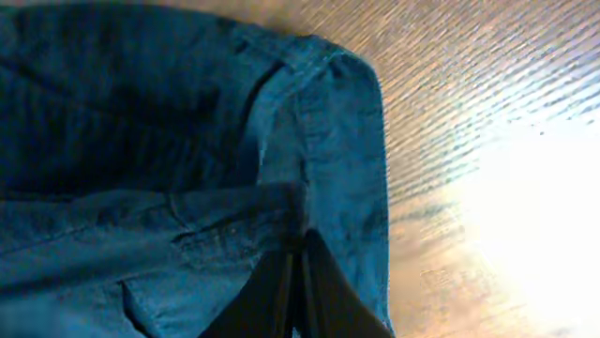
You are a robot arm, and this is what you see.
the blue cloth at (187,141) distance from lens: 0.173 m
distance from the blue cloth at (187,141) to the spot at pixel (233,92): 0.040 m
viewer distance to the spot at pixel (168,177): 0.179 m
